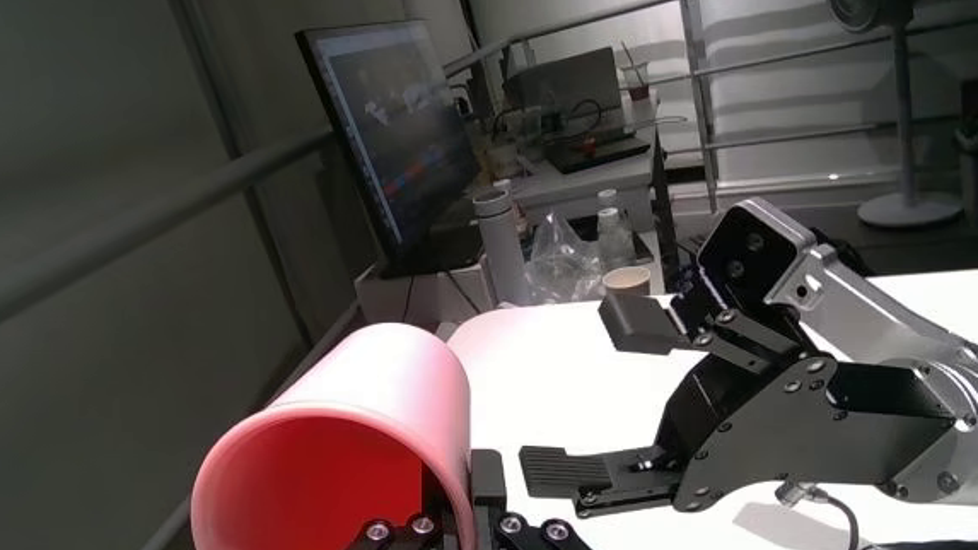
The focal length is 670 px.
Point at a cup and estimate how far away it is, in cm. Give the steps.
Pixel: (623, 280)
Endpoints: (603, 280), (649, 280)
Span in pixels = 649 − 603 = 46 px
Real span ≈ 7.1 cm
Depth = focal length × real span / span in pixels = 670 × 7.1 / 46 = 103.4 cm
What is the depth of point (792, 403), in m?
0.220
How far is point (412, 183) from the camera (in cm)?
116.9
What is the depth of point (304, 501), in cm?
19.3
